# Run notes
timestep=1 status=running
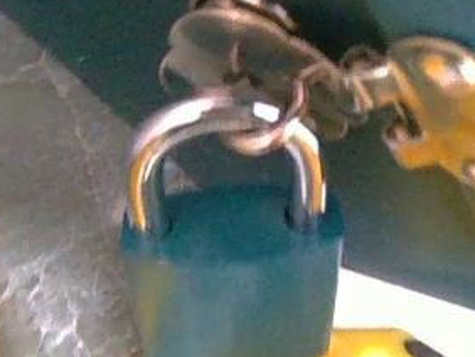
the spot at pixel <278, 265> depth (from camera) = 8.3 centimetres
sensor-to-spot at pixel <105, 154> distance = 10.6 centimetres
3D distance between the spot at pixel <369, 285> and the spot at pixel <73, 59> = 12.0 centimetres
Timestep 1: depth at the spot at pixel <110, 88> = 9.8 centimetres
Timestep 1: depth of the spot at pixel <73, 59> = 9.4 centimetres
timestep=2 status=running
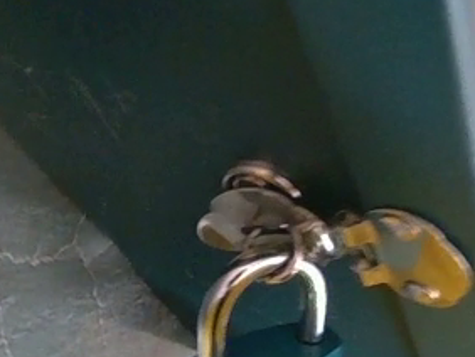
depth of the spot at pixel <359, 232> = 8.2 centimetres
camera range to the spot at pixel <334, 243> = 8.5 centimetres
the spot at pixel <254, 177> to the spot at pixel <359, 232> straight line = 1.5 centimetres
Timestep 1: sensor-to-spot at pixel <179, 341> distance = 8.8 centimetres
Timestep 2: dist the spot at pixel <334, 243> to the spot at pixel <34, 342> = 6.4 centimetres
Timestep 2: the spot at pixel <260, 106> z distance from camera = 7.1 centimetres
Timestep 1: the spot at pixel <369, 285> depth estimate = 18.7 centimetres
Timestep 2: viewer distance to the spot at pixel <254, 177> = 8.2 centimetres
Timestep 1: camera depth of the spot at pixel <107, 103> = 10.4 centimetres
